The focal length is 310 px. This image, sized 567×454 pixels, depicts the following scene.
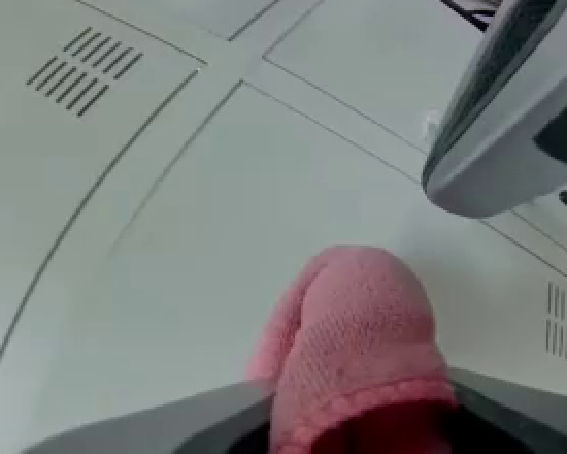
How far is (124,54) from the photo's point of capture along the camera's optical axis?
20.6cm

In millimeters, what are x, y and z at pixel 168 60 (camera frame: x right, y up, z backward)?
(-87, 117, -211)

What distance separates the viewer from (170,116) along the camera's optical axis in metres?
0.198

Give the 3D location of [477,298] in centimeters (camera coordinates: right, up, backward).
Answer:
(14.0, -5.5, -19.7)

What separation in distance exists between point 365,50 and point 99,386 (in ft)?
1.036

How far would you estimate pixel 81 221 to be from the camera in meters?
0.167

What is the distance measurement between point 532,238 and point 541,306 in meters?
0.065

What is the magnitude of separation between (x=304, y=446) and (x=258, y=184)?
0.507 ft

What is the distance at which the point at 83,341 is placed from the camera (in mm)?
149

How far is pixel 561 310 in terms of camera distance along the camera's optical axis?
0.684 feet

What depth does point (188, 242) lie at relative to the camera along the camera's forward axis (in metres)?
0.175

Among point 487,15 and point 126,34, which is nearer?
point 126,34

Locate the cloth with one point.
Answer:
(345, 343)

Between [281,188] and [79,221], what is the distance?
0.118 meters

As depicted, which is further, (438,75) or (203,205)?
(438,75)

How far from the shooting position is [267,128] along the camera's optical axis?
20.8cm

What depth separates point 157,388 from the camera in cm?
14.8

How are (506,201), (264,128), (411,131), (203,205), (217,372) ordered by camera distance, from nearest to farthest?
(506,201) → (217,372) → (203,205) → (264,128) → (411,131)
